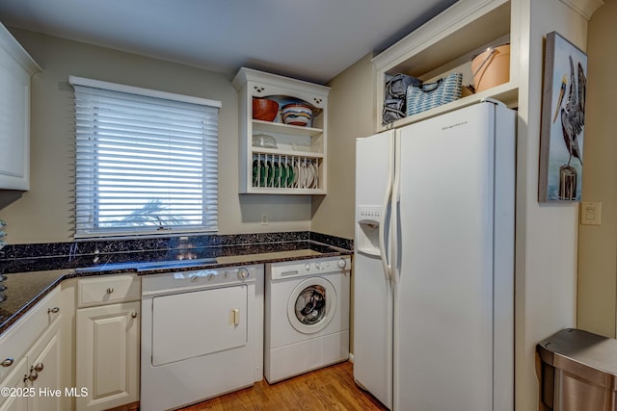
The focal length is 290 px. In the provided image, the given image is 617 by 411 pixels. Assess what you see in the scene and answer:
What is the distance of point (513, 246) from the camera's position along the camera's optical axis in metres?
1.42

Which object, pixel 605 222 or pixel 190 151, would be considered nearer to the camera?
pixel 605 222

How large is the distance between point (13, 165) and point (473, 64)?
2.78 meters

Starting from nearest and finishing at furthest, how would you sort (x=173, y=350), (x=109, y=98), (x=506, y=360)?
(x=506, y=360) < (x=173, y=350) < (x=109, y=98)

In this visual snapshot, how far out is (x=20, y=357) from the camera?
1.19 metres

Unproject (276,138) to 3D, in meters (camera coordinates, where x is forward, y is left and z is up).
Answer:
(2.88, 0.32, 0.66)

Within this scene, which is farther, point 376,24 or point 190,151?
point 190,151

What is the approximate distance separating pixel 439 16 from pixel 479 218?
1250mm

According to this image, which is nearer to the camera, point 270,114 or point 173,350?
point 173,350

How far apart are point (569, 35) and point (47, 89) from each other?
3.26 meters

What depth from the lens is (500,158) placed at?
53.8 inches

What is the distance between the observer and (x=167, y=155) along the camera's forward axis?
245cm

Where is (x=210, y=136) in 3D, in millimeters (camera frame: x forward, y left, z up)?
(2613, 873, 620)

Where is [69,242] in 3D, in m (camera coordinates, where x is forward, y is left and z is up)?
(2.13, 1.74, -0.27)

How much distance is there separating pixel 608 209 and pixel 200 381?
2.61 m

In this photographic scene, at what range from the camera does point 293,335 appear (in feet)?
7.29

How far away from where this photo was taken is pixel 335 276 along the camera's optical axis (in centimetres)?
238

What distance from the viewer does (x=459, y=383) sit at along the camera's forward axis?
1402 millimetres

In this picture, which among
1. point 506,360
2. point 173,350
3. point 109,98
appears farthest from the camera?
point 109,98

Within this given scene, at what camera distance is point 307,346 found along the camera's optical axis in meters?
2.28

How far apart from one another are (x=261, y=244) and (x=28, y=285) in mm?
1652

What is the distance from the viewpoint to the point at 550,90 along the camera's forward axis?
1.43 meters

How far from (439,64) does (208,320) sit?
242 cm
